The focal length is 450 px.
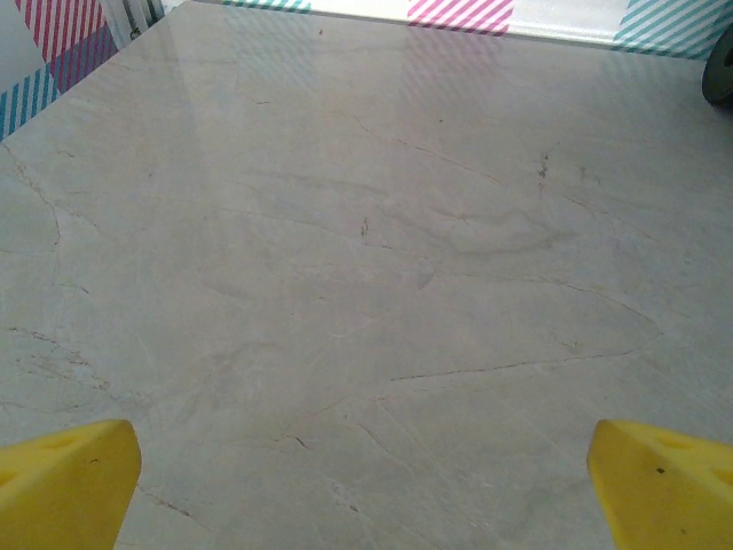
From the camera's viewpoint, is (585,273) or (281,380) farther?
(585,273)

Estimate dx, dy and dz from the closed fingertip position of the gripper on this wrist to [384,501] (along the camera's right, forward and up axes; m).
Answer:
(0.007, 0.050, -0.036)

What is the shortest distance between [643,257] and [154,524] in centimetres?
23.2

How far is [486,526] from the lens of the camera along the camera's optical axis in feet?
0.45

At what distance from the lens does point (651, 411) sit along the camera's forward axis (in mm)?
165

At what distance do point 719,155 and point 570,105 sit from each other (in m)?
0.09

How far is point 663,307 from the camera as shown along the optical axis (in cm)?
19.6

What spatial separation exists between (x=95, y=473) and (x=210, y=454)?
7.5 centimetres

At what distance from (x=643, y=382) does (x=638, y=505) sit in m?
0.11

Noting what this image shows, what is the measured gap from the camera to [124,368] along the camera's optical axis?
16.9 cm

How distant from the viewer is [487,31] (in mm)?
385

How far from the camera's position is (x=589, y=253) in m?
0.22

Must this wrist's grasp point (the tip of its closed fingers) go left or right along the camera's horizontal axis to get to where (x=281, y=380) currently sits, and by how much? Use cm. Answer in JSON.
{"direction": "left", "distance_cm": 3.0}

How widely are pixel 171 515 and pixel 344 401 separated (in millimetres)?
65

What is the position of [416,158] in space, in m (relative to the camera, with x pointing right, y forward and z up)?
(0.033, 0.262, 0.069)

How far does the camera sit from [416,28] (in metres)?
0.39

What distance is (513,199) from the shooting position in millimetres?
240

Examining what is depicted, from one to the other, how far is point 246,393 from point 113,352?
2.23 inches

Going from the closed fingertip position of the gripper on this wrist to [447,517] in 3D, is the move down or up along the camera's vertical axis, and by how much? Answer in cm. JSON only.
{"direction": "down", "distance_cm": 4.0}

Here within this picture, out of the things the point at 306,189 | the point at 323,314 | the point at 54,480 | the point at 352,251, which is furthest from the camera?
the point at 306,189

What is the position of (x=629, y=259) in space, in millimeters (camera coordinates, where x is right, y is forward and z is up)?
(129, 214, 8)

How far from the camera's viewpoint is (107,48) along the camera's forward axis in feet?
1.34

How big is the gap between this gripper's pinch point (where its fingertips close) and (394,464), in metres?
0.06

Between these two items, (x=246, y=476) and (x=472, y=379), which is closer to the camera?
(x=246, y=476)

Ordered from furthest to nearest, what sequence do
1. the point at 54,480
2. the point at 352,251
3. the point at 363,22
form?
1. the point at 363,22
2. the point at 352,251
3. the point at 54,480

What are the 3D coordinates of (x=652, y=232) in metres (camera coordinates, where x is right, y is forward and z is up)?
(0.149, 0.228, 0.023)

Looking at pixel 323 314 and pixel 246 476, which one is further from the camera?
pixel 323 314
